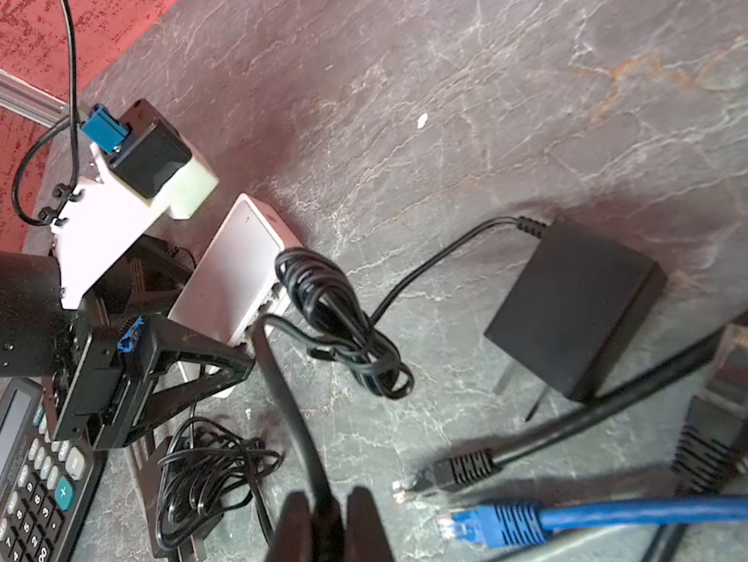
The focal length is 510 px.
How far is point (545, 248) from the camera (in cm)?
18.4
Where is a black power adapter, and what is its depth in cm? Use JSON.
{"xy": [586, 291], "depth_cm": 17.1}
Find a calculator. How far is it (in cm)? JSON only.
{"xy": [36, 478], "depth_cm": 40.6}
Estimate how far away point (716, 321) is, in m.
0.159
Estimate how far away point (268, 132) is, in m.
0.367
